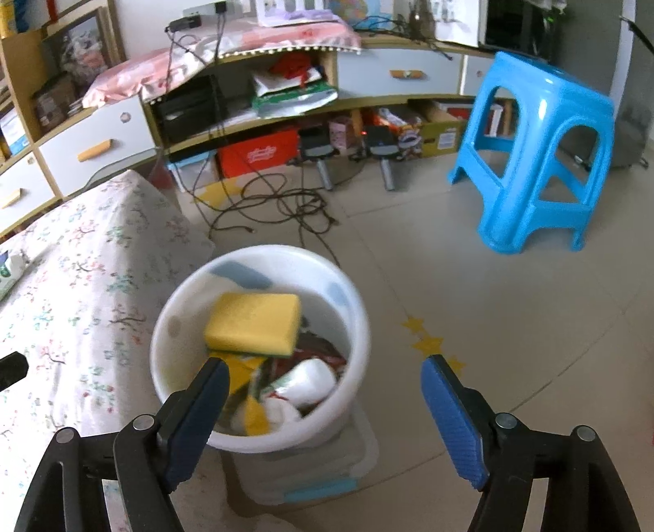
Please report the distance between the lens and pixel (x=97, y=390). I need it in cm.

17.8 centimeters

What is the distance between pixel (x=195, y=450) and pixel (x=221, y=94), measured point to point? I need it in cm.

93.2 centimeters

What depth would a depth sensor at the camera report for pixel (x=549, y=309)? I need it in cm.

55.1 centimeters

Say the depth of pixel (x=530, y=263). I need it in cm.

64.1 centimeters

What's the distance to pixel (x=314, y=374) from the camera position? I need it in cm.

24.4 centimeters

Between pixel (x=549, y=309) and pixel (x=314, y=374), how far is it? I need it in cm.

63.8 centimeters

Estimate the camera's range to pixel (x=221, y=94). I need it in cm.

71.9 centimeters

